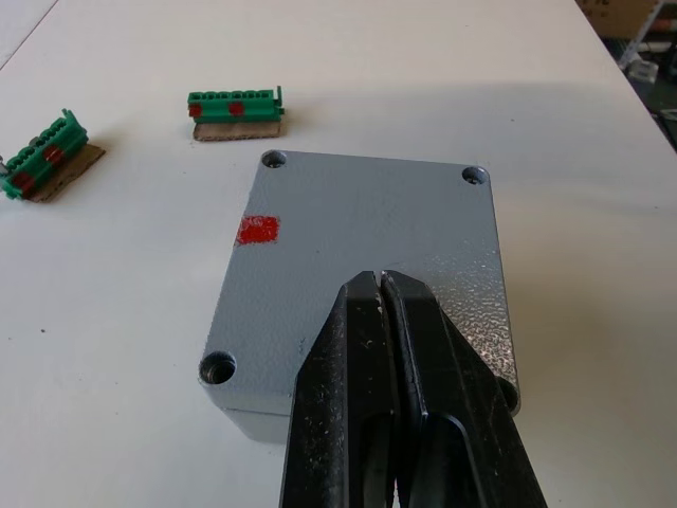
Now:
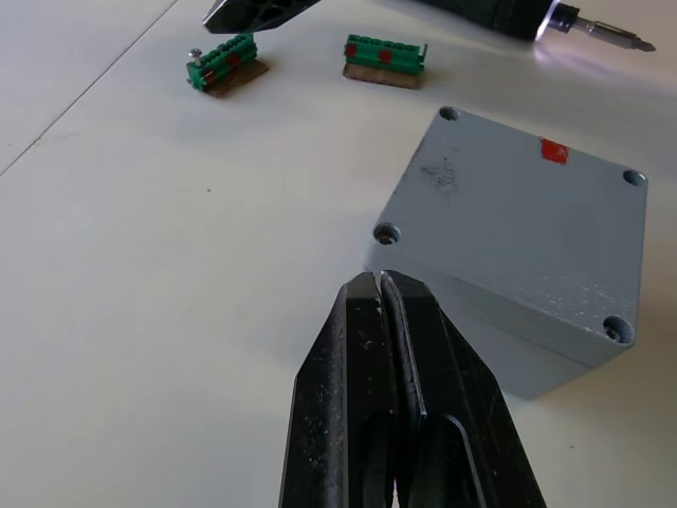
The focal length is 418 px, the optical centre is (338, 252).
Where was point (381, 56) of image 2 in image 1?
[231, 110]
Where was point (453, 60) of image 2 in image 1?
[316, 94]
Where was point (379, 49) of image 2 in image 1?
[227, 102]
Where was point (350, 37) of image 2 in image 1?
[192, 96]
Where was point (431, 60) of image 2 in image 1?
[292, 100]
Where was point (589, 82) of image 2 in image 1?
[464, 86]
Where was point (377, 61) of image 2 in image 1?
[228, 116]
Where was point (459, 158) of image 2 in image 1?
[309, 244]
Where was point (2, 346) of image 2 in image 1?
out of view
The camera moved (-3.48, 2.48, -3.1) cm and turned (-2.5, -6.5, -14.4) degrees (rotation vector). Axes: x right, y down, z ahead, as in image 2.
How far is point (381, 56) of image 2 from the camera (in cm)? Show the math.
Same point in image 1: (231, 110)
Lens distortion: small
With the camera's turn undone = (231, 110) rotated by (2.5, 6.5, 14.4) degrees = (319, 76)
Disparity in x = 319 − 381 = -62 px
Pixels from centre = 319 − 338 = -19 px
Depth = (focal length × move right − pixels from centre × move ahead) ÷ disparity = (418 × (-3.48) − (-19) × (-3.1)) ÷ (-62) = (-1454.64 − 58.9) ÷ (-62) = -1513.54 ÷ (-62) = 24.4 cm
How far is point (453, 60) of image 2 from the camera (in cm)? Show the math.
Same point in image 1: (316, 94)
Lens distortion: small
With the camera's turn undone = (316, 94) rotated by (2.5, 6.5, 14.4) degrees = (406, 77)
Disparity in x = 406 − 453 = -47 px
Pixels from centre = 406 − 338 = 68 px
Depth = (focal length × move right − pixels from centre × move ahead) ÷ disparity = (418 × (-3.48) − 68 × (-3.1)) ÷ (-47) = (-1454.64 − (-210.8)) ÷ (-47) = -1243.84 ÷ (-47) = 26.5 cm
